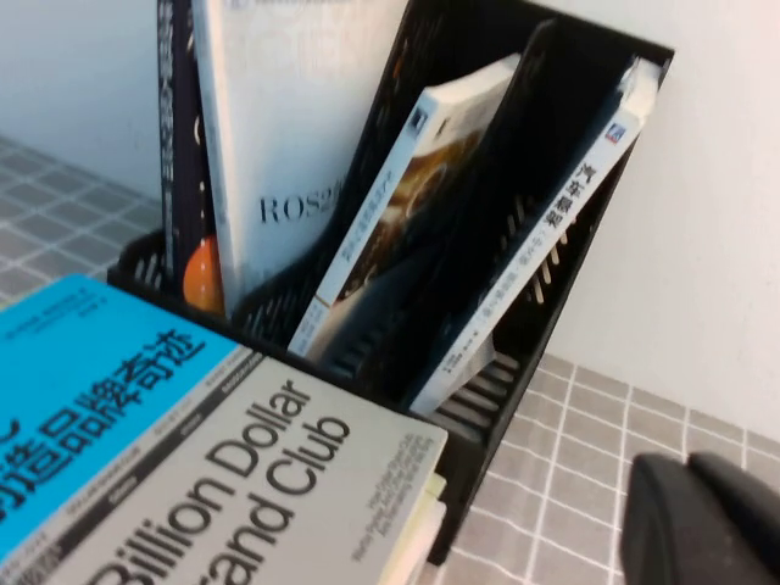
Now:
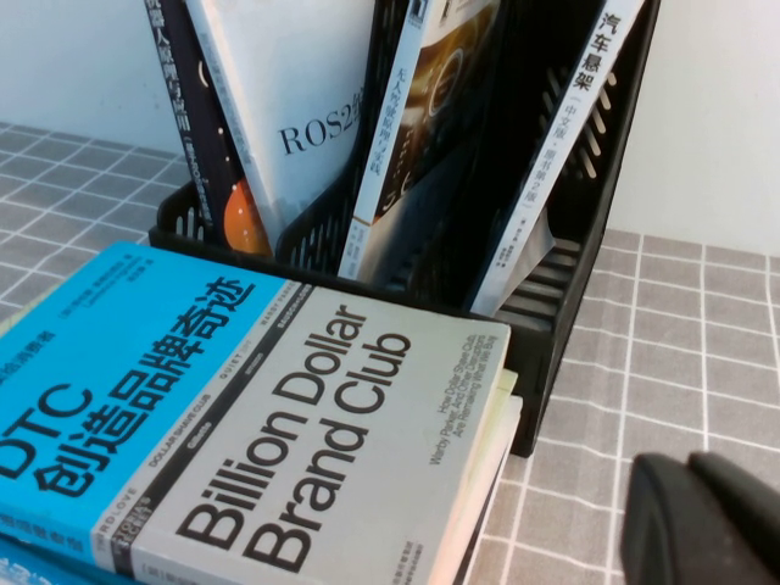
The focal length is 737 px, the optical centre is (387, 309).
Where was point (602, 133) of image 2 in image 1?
[555, 264]
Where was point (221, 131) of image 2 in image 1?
[202, 187]
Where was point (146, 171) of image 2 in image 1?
[110, 206]
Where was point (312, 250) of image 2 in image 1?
[266, 319]
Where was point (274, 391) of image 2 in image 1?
[207, 456]
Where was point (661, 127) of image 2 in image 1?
[610, 269]
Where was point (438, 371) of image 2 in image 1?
[372, 464]
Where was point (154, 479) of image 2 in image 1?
[68, 528]
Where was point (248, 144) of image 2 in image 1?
[226, 205]
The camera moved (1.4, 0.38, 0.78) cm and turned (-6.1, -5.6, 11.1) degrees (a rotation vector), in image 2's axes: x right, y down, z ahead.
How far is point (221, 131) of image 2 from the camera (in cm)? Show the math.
Same point in image 1: (202, 187)
Lens distortion: small
Without the rotation = (202, 187) rotated by (6.1, 5.6, -11.1) degrees = (246, 140)
Parallax in x = 246 - 221 = 25 px
Pixels from centre = 246 - 387 = -141 px
Depth = (focal length * move right - pixels from centre * move ahead) / parallax = (737 * 1.4 - (-141) * 0.78) / 25 = (1031.8 - (-109.98)) / 25 = 1141.78 / 25 = 45.7 cm
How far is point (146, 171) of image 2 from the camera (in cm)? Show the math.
Same point in image 1: (110, 206)
Lens distortion: small
Without the rotation = (110, 206) rotated by (6.1, 5.6, -11.1) degrees = (164, 178)
Parallax in x = 164 - 146 = 18 px
Pixels from centre = 164 - 387 = -223 px
Depth = (focal length * move right - pixels from centre * move ahead) / parallax = (737 * 1.4 - (-223) * 0.78) / 18 = (1031.8 - (-173.94)) / 18 = 1205.74 / 18 = 67.0 cm
